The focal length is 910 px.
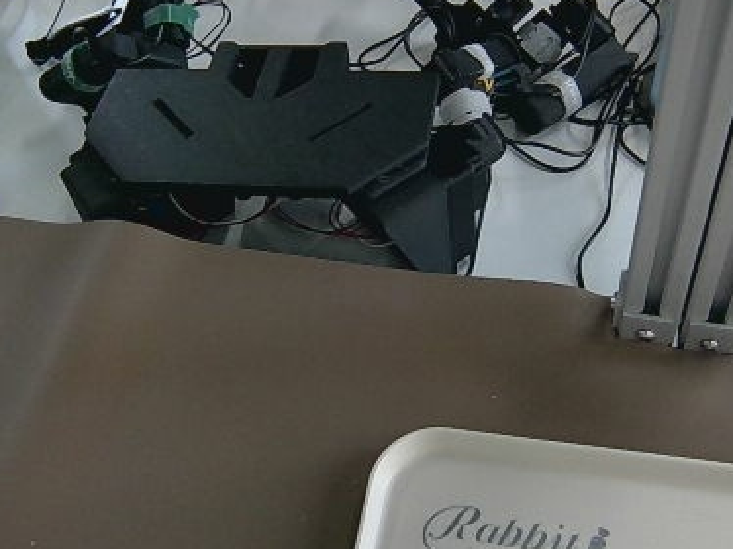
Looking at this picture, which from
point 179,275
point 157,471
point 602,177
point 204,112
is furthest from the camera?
point 602,177

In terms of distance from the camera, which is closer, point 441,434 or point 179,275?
point 441,434

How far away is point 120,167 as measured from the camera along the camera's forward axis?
609mm

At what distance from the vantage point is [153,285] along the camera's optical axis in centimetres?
56.4

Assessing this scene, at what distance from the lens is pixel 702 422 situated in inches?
18.19

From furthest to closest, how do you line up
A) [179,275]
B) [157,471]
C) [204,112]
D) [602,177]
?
[602,177] > [204,112] > [179,275] > [157,471]

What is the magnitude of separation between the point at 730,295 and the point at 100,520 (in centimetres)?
34.0

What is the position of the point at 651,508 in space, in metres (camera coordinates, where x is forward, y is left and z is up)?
(0.436, -0.137, -0.113)

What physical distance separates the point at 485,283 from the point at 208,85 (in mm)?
263

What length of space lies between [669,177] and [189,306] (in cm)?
29.1

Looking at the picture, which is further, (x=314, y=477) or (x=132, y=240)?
(x=132, y=240)

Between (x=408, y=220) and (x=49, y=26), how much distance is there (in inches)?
21.85

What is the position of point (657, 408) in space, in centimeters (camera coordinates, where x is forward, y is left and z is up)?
(47.0, -15.1, -7.0)

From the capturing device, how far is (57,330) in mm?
550

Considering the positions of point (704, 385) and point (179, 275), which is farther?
point (179, 275)

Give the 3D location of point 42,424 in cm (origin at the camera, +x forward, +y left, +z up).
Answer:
(50.9, 18.3, -8.5)

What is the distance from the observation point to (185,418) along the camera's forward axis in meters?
0.501

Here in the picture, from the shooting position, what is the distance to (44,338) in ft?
1.798

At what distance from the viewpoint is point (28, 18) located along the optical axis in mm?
962

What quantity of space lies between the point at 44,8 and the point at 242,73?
413mm

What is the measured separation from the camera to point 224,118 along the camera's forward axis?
2.068 ft

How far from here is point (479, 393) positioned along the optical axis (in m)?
0.490

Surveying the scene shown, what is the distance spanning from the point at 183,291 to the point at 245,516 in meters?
0.159
